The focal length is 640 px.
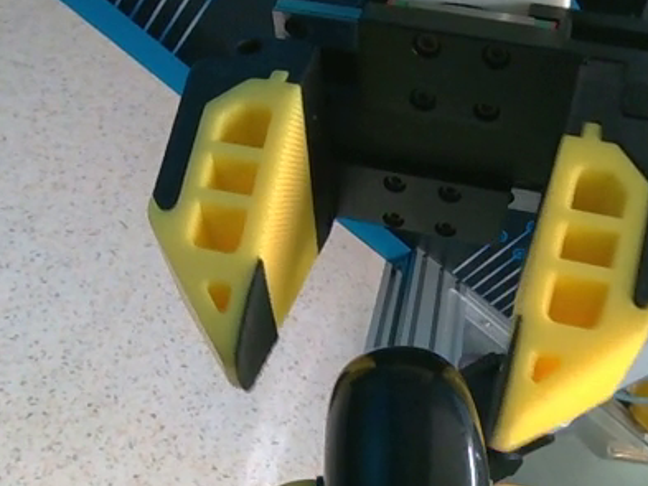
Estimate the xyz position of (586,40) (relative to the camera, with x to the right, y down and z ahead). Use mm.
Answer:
(63, -49, 152)

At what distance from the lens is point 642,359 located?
435 millimetres

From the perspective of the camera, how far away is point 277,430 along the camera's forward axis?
1.702ft

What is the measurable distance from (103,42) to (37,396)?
0.392 m

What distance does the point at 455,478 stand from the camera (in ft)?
0.226

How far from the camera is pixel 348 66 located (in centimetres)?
17.1

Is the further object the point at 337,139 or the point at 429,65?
the point at 337,139

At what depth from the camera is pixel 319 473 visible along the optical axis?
0.518 m

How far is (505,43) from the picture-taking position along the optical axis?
0.476 feet

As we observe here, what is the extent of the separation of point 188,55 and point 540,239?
691 mm

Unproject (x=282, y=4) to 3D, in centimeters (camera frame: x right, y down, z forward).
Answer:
(-1.0, -6.0, 16.8)

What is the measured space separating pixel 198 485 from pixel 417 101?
0.367 meters

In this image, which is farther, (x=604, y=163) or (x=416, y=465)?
(x=604, y=163)

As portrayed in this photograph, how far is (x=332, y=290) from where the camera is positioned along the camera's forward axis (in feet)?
2.195

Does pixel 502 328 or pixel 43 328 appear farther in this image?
pixel 502 328

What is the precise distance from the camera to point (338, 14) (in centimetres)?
16.4

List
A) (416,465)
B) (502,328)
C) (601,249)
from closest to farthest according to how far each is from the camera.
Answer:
(416,465)
(601,249)
(502,328)

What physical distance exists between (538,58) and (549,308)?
0.194 ft

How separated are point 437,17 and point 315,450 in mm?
442

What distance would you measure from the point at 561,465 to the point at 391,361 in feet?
2.490

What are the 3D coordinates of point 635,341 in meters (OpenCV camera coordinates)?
(0.060, 0.019, 0.116)

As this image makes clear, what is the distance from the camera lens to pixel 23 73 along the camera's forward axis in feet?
1.926

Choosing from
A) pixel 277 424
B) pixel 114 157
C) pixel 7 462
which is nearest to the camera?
pixel 7 462
